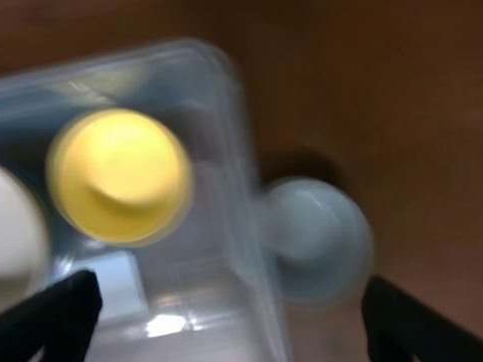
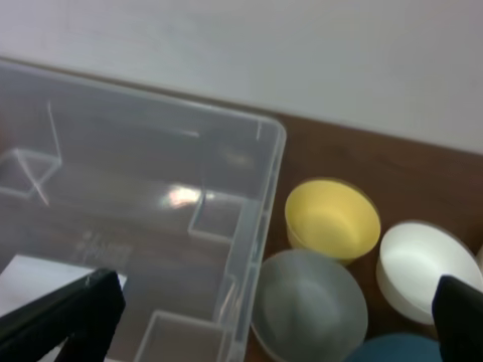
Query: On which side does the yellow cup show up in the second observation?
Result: right
